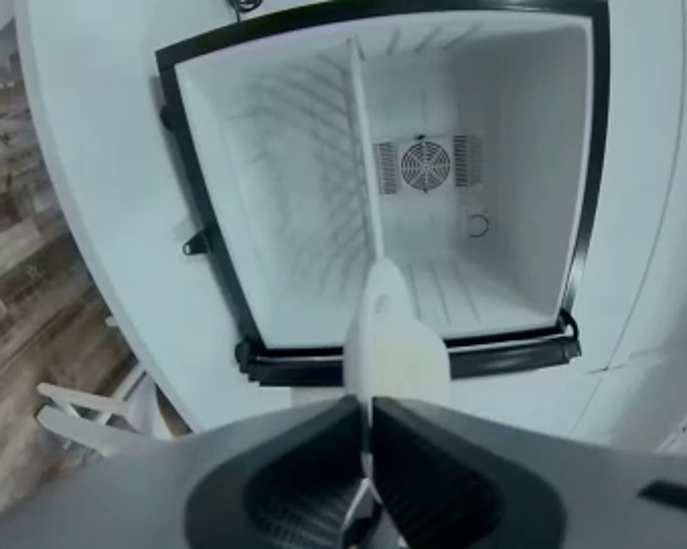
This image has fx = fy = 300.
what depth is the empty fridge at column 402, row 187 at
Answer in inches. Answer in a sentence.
The estimated depth of the empty fridge at column 402, row 187 from the camera is 19.7 inches.

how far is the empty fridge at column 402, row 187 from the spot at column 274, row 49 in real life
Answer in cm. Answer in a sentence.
The distance separating the spot at column 274, row 49 and the empty fridge at column 402, row 187 is roughly 31.3 centimetres.

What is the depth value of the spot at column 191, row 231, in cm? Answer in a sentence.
In camera coordinates, the spot at column 191, row 231 has a depth of 35.0 centimetres.

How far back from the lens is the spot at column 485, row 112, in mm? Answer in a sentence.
Looking through the camera, the spot at column 485, row 112 is about 417 millimetres away.

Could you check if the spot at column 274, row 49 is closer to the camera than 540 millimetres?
Yes

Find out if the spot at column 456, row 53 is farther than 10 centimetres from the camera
Yes

